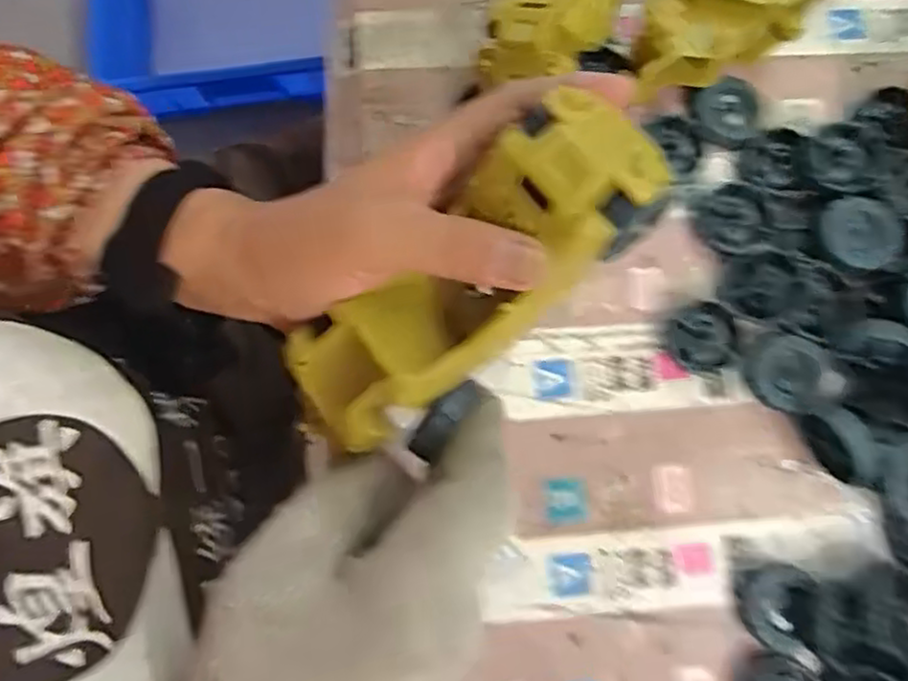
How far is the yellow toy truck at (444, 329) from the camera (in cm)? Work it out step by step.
Edge pixels: (312, 430), (636, 123)
Physical size ≈ 17.2 cm
Size in pixels = √((636 − 312)² + (430 − 123)²) = 446 px
Focal length ≈ 710 px
Distance = focal length × physical size ÷ size in pixels = 710 × 17.2 ÷ 446 = 27.4 cm
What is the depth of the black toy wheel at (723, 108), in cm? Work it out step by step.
Edge pixels: (687, 112), (761, 112)
Physical size ≈ 4.2 cm
Size in pixels = 761 − 687 = 74 px
Distance = focal length × physical size ÷ size in pixels = 710 × 4.2 ÷ 74 = 40.3 cm
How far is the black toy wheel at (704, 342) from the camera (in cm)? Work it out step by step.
Edge pixels: (659, 337), (738, 337)
Physical size ≈ 4.1 cm
Size in pixels = 738 − 659 = 79 px
Distance = focal length × physical size ÷ size in pixels = 710 × 4.1 ÷ 79 = 36.8 cm
